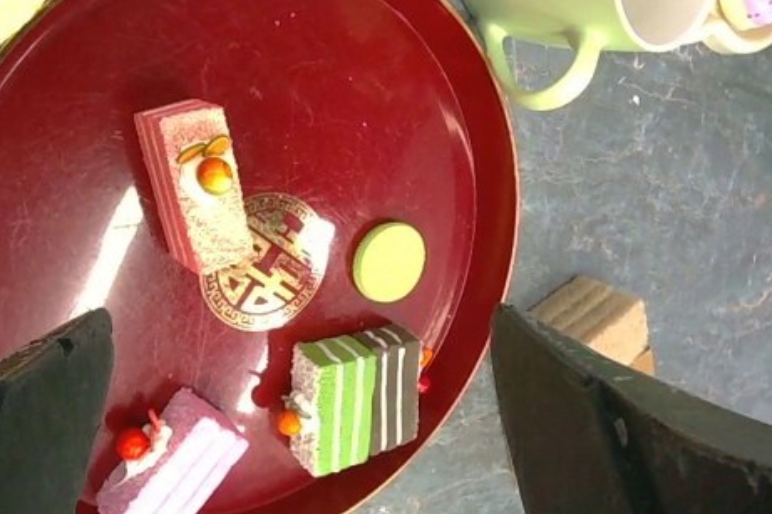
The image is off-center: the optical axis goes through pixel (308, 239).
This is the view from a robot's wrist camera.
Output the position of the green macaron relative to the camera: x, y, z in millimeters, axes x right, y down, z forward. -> [44, 12, 354]
